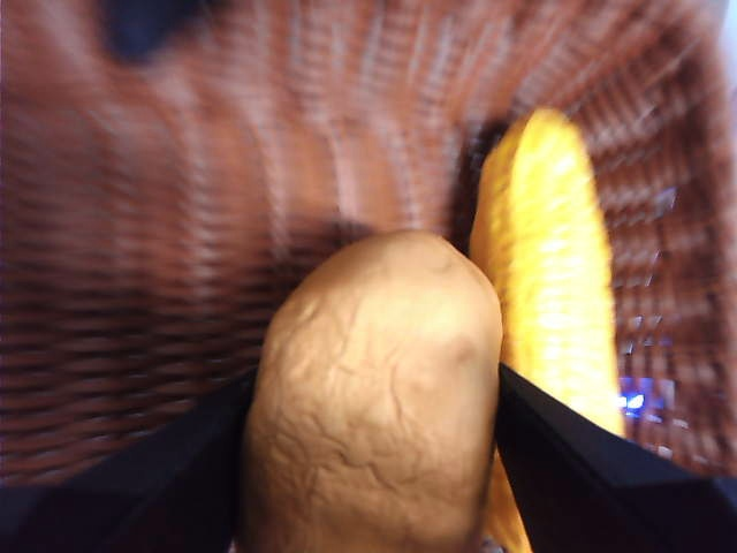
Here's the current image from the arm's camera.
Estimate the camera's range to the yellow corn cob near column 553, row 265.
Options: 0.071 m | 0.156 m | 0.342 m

0.156 m

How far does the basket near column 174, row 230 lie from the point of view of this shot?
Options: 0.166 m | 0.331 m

0.166 m

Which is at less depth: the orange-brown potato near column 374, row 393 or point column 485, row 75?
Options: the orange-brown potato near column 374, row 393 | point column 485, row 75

the orange-brown potato near column 374, row 393

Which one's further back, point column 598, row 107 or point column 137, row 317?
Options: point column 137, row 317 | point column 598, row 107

point column 598, row 107

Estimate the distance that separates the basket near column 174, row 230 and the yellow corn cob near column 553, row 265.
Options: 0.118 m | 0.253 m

0.118 m

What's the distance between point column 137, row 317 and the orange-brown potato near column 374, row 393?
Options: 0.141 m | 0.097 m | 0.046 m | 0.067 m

0.097 m

